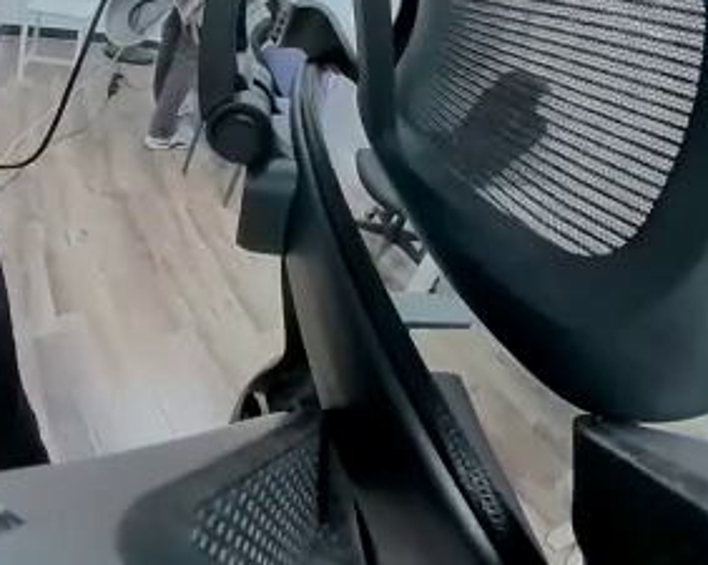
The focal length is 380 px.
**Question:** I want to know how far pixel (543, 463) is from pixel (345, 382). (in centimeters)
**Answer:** 158

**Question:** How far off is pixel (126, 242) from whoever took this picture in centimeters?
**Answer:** 131

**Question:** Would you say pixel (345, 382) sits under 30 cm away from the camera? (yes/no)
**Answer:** Yes

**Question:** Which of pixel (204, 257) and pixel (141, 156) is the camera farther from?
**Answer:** pixel (141, 156)

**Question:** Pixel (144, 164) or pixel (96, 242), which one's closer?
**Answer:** pixel (96, 242)

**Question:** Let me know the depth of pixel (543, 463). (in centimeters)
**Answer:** 132

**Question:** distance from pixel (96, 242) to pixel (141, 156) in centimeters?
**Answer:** 59

